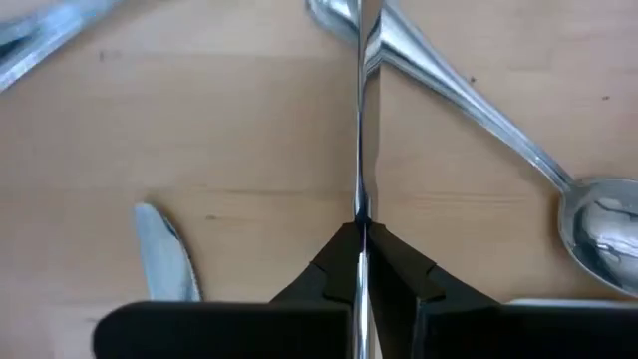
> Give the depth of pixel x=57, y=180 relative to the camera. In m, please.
Approximately 0.116 m.
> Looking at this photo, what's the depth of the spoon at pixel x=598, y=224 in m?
Close to 0.124 m.
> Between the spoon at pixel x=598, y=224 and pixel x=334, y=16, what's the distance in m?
About 0.127 m, straight-line.
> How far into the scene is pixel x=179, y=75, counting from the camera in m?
Estimated at 0.110 m.
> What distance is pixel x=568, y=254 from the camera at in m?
0.136 m.
